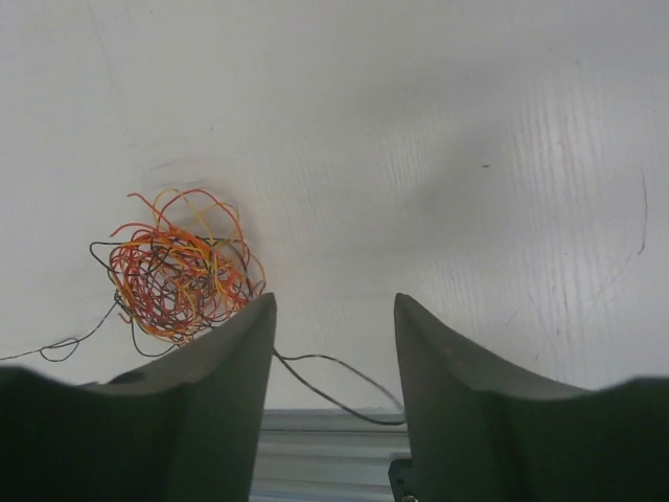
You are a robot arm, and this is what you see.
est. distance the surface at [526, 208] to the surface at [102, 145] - 14.6 inches
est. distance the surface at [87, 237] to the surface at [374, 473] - 14.6 inches
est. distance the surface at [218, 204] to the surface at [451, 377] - 12.3 inches
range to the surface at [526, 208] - 10.6 inches
